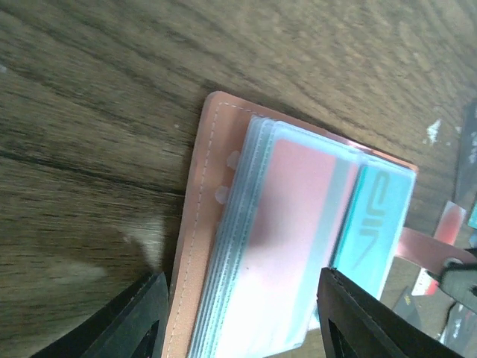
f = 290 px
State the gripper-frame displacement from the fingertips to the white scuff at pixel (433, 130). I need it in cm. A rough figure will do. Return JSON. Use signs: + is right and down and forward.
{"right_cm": 13, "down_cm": -2, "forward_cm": 12}
